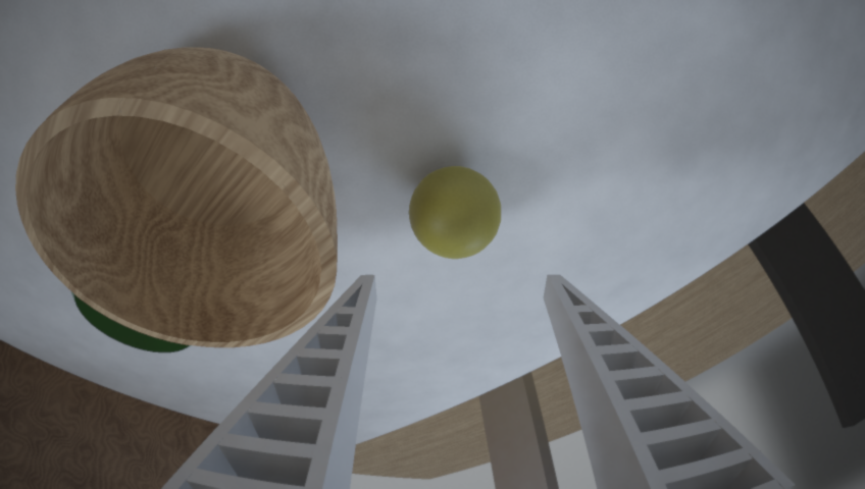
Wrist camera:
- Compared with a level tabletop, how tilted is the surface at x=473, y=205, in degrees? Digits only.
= 52
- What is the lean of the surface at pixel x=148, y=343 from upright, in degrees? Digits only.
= 90
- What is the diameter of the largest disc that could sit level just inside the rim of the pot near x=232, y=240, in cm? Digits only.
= 10.7
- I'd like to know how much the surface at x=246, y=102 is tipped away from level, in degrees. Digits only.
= 86
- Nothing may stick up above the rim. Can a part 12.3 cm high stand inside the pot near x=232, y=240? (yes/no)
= No.
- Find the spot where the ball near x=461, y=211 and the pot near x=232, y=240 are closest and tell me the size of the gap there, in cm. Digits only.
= 3.4
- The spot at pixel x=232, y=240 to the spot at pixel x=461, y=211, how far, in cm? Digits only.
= 10.9
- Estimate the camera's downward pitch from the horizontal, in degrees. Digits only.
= 41
